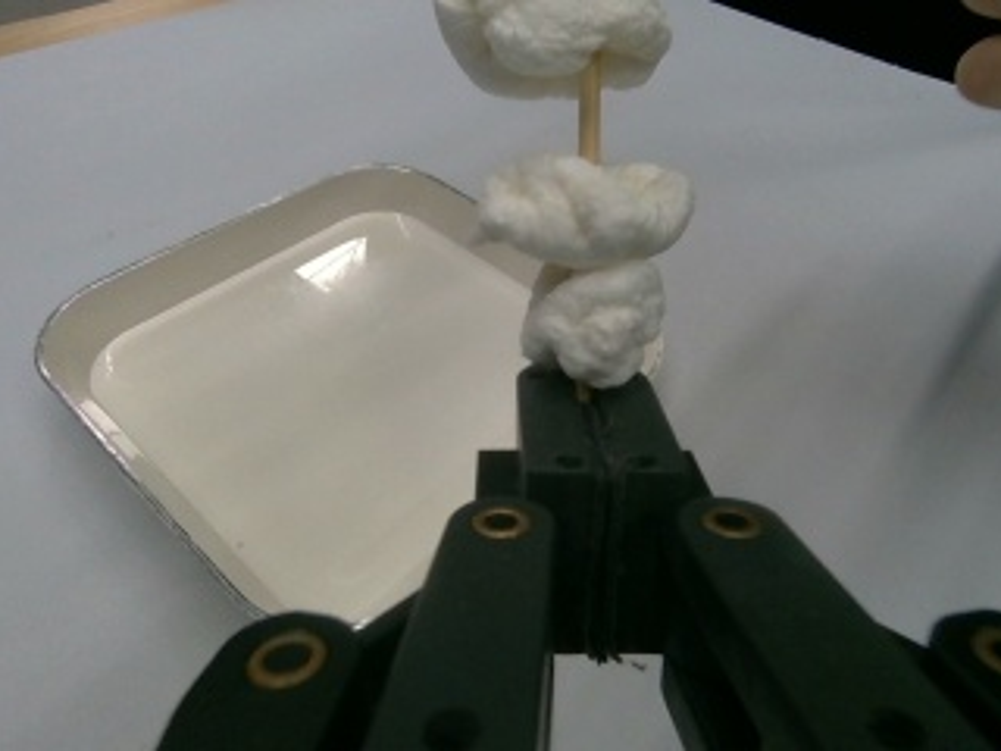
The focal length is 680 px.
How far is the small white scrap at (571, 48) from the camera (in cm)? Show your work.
Actual span ≈ 3.2 cm
Edges: (452, 48), (667, 48)
Apparent span = 667 - 452 = 215 px
Depth = focal length · actual span / apparent span = 680 · 3.2 / 215 = 10.1 cm
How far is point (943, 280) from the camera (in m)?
0.279
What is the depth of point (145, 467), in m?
0.189
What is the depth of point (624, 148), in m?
0.332
